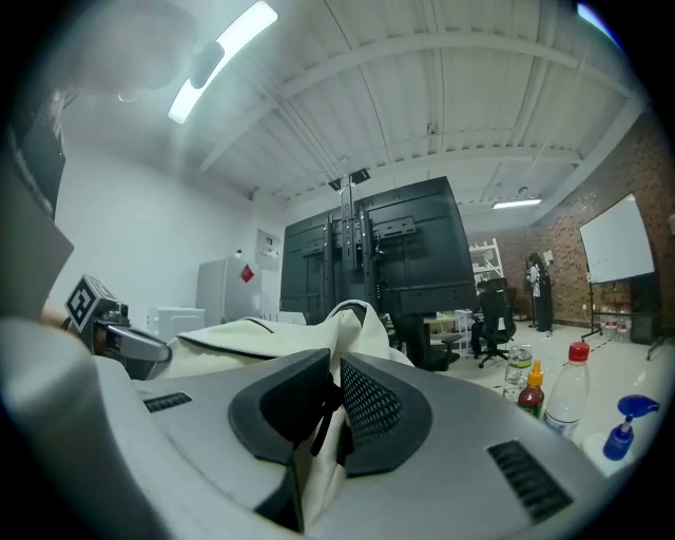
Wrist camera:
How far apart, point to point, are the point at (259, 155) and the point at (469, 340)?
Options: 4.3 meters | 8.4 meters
4.3 meters

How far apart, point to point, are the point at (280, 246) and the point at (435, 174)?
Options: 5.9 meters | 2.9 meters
2.9 meters

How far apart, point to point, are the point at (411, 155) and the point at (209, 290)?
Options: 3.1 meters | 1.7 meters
3.1 meters

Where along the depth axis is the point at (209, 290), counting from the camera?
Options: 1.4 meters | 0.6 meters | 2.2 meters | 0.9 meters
1.4 meters

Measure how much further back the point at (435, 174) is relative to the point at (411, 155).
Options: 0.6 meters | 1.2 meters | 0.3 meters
0.3 meters

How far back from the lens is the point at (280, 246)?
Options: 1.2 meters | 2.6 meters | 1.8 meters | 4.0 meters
2.6 meters

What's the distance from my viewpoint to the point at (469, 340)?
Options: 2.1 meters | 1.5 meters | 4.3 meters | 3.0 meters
2.1 meters

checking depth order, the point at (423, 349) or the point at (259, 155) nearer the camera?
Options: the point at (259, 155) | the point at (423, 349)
the point at (423, 349)

